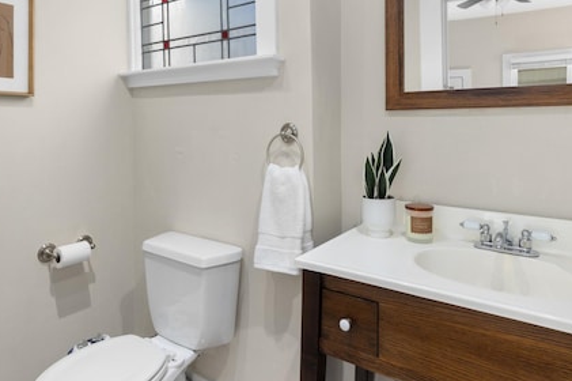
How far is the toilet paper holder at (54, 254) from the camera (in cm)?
165.7
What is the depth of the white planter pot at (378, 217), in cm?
134.6
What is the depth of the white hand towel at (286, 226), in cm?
139.4
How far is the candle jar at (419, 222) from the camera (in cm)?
129.2
